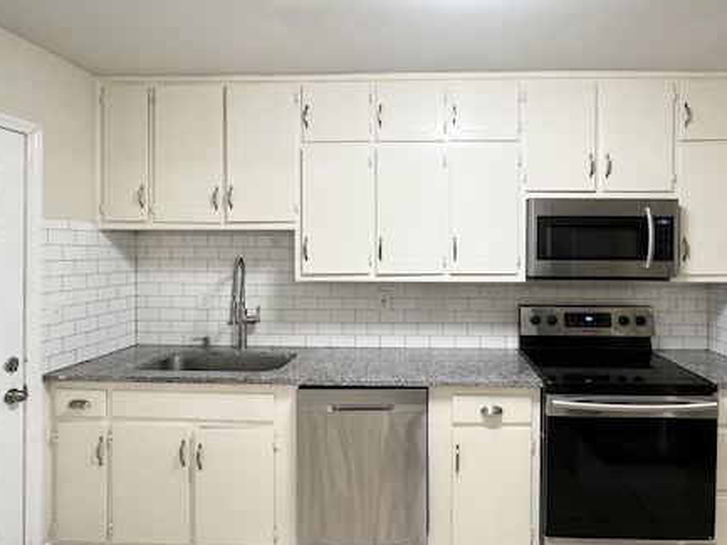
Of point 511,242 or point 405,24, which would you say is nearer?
point 405,24

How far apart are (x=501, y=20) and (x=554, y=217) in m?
1.02

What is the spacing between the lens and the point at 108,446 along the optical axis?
2612mm

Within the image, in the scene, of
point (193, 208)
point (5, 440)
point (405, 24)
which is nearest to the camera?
point (405, 24)

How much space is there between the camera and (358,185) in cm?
272

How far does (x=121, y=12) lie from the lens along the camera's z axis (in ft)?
6.91

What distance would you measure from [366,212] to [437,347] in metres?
0.93

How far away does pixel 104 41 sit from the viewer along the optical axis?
7.91 ft

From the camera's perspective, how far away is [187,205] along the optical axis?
9.47ft

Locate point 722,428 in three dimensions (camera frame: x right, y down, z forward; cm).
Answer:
(168, 73, 220)

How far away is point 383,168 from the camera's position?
270cm

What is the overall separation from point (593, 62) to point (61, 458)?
3.25 metres

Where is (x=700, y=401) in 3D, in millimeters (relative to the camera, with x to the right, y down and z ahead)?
(1508, 576, 2116)

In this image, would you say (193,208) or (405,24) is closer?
(405,24)

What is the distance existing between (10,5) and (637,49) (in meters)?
2.63

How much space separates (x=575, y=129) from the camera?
254 centimetres

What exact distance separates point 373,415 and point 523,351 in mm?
1023

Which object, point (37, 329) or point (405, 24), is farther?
point (37, 329)

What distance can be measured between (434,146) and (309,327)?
1309mm

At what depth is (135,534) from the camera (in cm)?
260

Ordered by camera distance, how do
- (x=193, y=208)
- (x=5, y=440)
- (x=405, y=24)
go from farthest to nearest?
(x=193, y=208) > (x=5, y=440) > (x=405, y=24)

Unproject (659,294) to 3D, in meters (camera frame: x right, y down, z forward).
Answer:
(1.75, 0.13, 2.82)

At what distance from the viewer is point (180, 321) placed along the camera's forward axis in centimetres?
324
